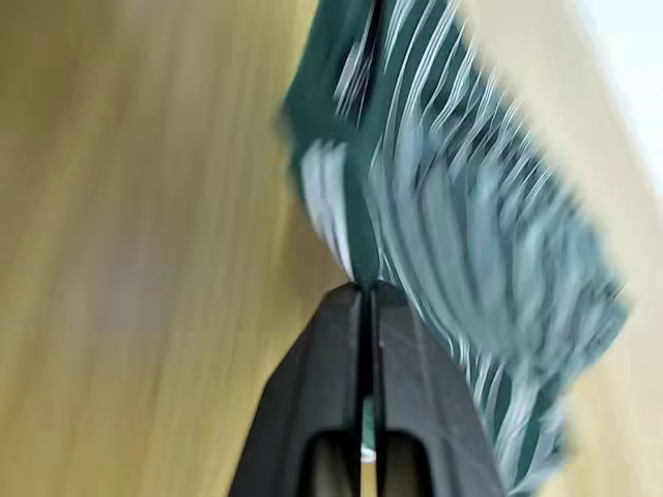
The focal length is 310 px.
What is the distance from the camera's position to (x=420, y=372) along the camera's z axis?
0.06 metres

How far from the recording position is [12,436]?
0.09 m

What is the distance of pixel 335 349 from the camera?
0.213ft

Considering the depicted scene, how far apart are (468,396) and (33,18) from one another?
194 millimetres

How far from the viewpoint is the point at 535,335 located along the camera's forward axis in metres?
0.23

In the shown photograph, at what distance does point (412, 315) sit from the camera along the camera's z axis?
73 millimetres

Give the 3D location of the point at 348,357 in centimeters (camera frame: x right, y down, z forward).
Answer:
(0.2, 1.9, 6.4)

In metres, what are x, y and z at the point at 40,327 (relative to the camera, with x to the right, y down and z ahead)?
(-0.096, 0.020, 0.101)

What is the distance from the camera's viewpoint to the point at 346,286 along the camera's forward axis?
0.278 feet

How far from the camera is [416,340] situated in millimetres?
66

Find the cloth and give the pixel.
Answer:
(467, 228)

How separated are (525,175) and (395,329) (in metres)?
0.24

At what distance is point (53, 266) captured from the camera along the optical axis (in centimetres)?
10.6
